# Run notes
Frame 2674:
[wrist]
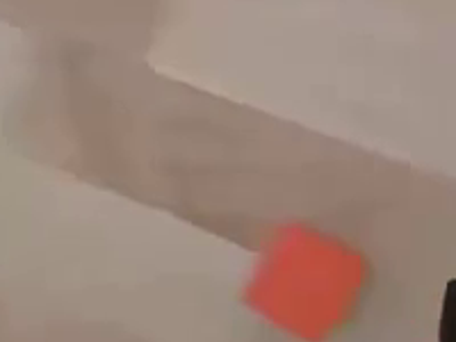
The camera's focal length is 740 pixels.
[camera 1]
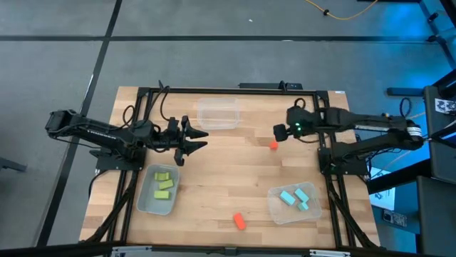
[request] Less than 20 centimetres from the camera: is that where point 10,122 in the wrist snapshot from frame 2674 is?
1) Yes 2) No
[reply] 2
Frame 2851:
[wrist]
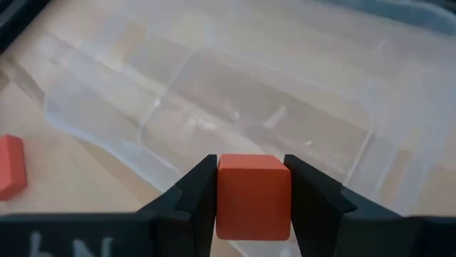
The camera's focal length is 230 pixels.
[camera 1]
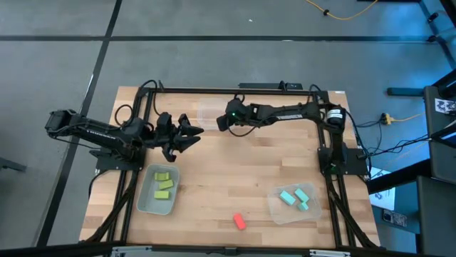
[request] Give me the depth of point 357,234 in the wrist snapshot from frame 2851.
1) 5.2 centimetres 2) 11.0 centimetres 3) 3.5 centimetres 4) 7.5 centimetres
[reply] 1
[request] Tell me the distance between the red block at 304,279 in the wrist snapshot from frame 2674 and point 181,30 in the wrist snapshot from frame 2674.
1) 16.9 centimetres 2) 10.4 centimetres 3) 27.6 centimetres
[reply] 2
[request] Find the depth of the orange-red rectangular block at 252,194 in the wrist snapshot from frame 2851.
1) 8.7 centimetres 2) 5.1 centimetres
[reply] 1
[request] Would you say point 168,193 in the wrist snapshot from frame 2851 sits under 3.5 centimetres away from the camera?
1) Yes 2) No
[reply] 2
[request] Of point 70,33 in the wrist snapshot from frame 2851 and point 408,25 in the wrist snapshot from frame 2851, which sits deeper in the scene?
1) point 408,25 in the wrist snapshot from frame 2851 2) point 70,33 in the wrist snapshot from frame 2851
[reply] 2
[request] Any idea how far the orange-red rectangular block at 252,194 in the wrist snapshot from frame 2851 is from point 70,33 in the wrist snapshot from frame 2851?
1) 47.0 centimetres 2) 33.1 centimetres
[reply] 2
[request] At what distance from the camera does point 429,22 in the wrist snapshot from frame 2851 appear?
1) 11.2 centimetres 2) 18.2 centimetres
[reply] 2
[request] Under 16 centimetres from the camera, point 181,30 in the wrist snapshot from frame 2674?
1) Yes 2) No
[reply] 2
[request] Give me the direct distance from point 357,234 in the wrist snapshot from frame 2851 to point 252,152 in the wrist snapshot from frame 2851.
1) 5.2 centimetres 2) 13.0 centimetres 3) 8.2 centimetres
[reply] 2
